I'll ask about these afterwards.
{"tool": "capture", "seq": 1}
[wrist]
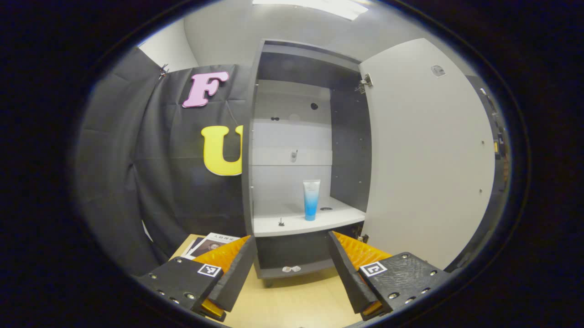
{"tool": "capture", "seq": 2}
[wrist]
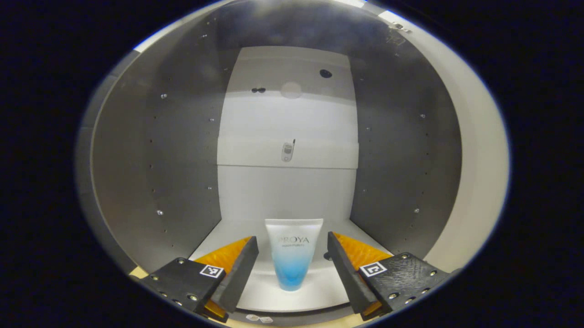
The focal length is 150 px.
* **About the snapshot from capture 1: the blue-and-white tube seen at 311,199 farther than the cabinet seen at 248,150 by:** 11.6 centimeters
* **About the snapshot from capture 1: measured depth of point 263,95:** 62.5 centimeters
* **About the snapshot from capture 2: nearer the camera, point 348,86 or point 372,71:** Point 372,71
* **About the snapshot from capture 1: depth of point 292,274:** 36.3 centimeters
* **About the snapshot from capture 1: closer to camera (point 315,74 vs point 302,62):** Point 302,62
